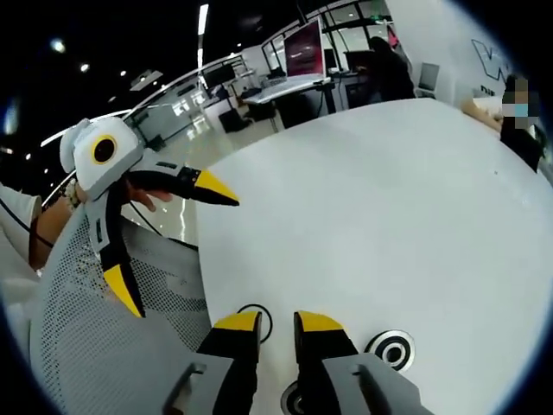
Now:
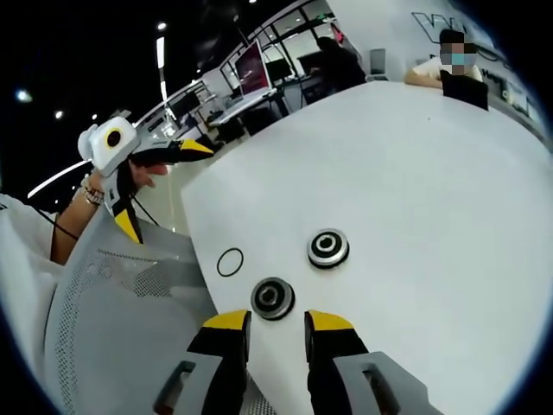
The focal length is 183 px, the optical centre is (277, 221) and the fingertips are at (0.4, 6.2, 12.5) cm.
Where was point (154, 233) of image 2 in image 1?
[151, 247]
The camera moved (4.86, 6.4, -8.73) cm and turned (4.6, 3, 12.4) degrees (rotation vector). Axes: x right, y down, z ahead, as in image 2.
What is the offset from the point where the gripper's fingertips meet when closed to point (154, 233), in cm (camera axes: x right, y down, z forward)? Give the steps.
In image 1: (151, 247)
Lens distortion: too large to triangulate
Depth ≈ 27.1 cm
Right of the camera ≈ -21.9 cm
Down from the camera ≈ 2.1 cm
From the fingertips = (right, down, depth) - fingertips = (-21.9, 2.1, 27.1) - (0.4, 6.2, 12.5) = (-22.3, -4.1, 14.6) cm
Would the fingertips close on that exact spot? no
